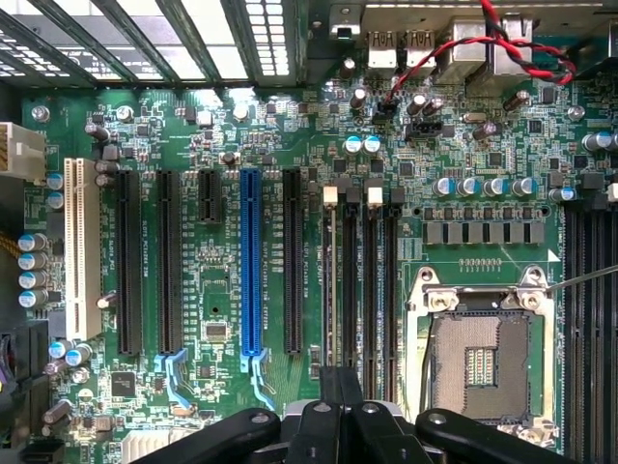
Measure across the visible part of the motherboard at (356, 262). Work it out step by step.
Actual size ~ 27.0 cm
Edges: (24, 272), (563, 257)
Size in pixels = sqrt((563 - 24)**2 + (272 - 257)**2) = 539 px
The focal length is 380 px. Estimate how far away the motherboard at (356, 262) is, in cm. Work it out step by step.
Depth = focal length * actual size / size in pixels = 380 * 27.0 / 539 = 19.0 cm
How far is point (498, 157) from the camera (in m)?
0.192
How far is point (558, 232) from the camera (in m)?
0.194
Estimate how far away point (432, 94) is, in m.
0.192
